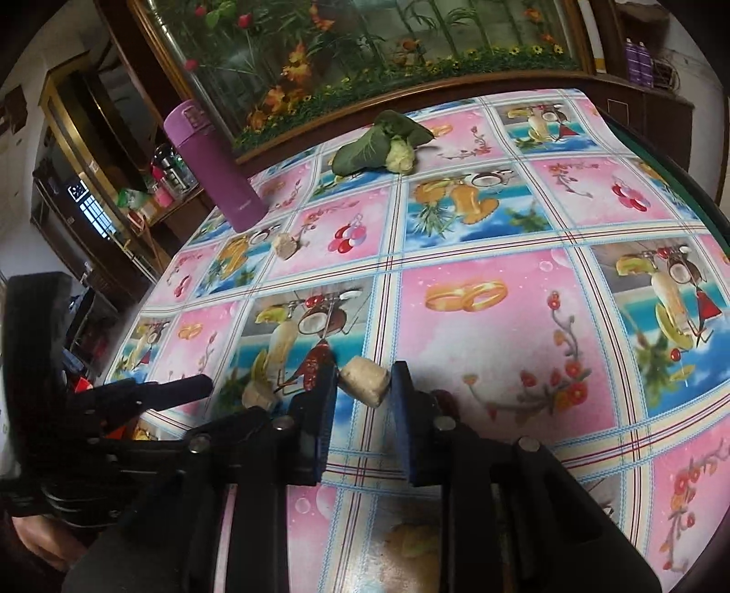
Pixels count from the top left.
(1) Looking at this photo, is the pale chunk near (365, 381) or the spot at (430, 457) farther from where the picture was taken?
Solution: the pale chunk near (365, 381)
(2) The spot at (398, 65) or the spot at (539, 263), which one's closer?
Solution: the spot at (539, 263)
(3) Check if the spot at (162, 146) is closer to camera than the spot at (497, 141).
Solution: no
